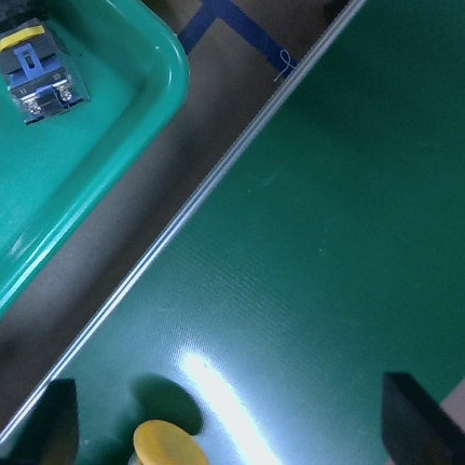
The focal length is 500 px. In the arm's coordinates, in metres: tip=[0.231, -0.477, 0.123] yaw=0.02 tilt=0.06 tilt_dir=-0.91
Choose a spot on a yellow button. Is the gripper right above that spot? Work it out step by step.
Yellow button: at (161, 443)
Spot straight below the gripper: (211, 314)
Gap right in the image ≈ -0.023 m
Gap up in the image ≈ -0.053 m
Image right, in the arm's axes = (cos(yaw), sin(yaw)) = (cos(0.02), sin(0.02)) = (1.000, 0.020)
Image up, in the arm's axes = (-sin(yaw), cos(yaw)) = (-0.020, 1.000)
Move = gap right * image right + gap up * image up = -0.023 * (1.000, 0.020) + (-0.053) * (-0.020, 1.000) = (-0.022, -0.053) m
Target = tip + move = (0.231, -0.477) + (-0.022, -0.053) = (0.209, -0.530) m
Length of the move = sqrt((-0.022)^2 + (-0.053)^2) = 0.057 m
Lined up (within 0.02 m)? 0.057 >= 0.02, so no
